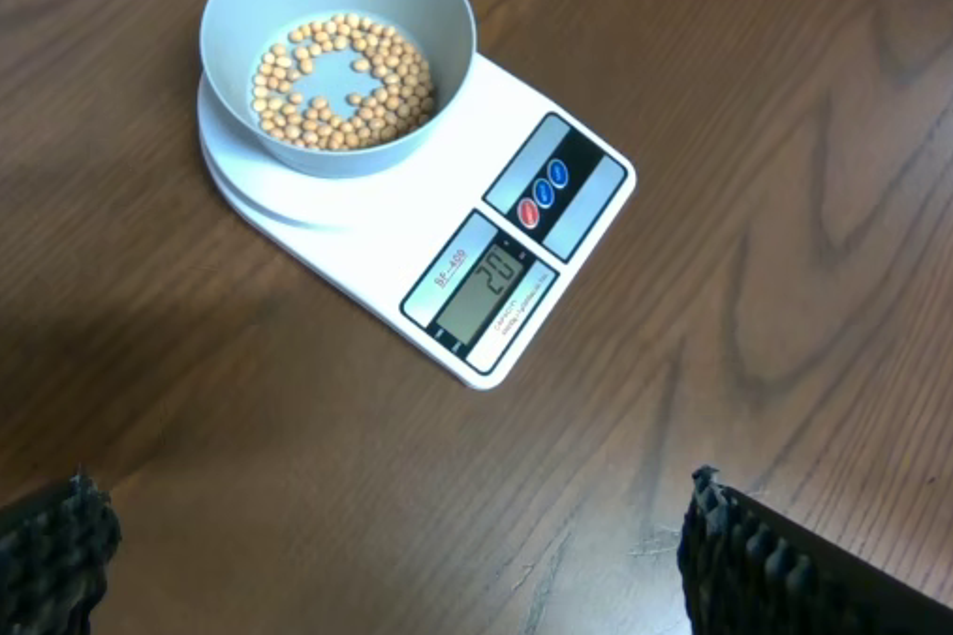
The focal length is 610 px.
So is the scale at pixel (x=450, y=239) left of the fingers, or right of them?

Right.

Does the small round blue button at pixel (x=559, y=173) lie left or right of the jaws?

Right.

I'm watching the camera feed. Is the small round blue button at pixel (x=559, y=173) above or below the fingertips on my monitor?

Above.

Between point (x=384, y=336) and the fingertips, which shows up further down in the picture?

The fingertips.

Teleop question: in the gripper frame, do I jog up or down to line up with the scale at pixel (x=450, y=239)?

Down.

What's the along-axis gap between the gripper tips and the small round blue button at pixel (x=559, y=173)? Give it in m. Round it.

Approximately 0.25 m.

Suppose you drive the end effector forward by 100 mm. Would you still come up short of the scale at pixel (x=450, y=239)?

Yep.

